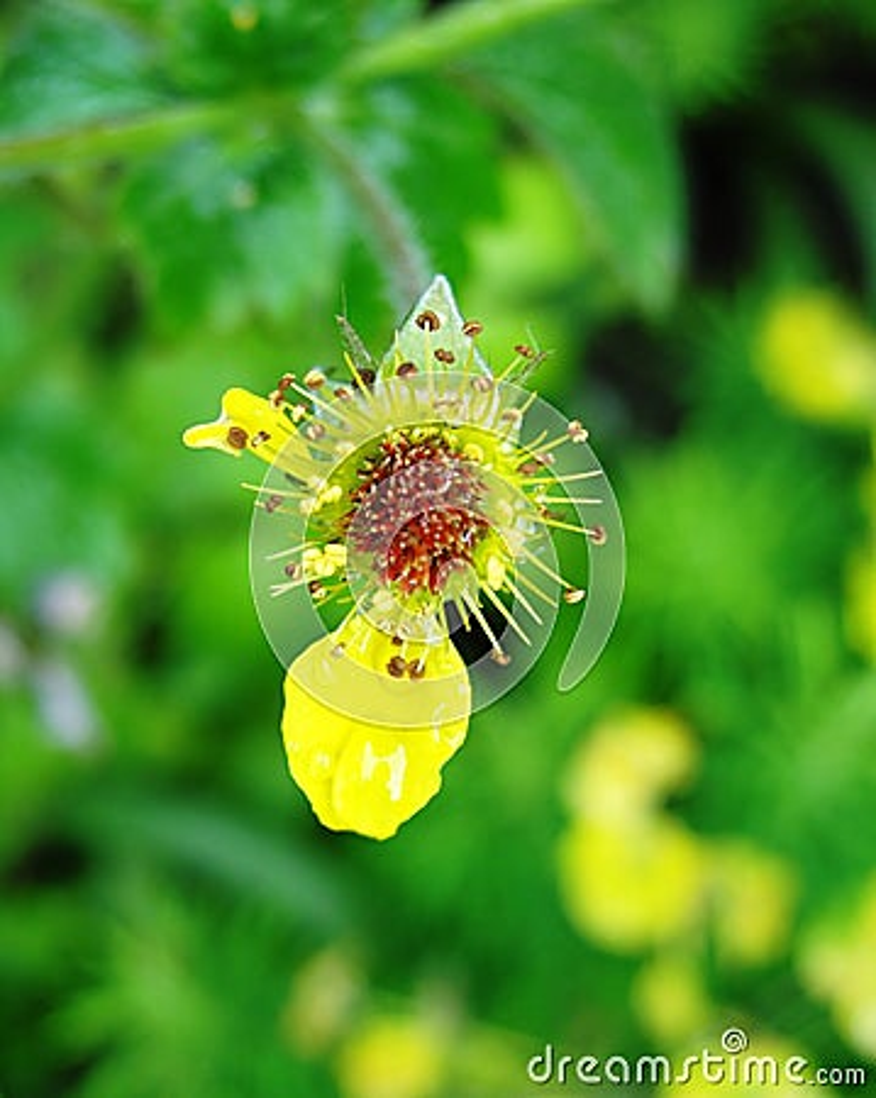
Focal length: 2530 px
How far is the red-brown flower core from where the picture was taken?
~7 cm
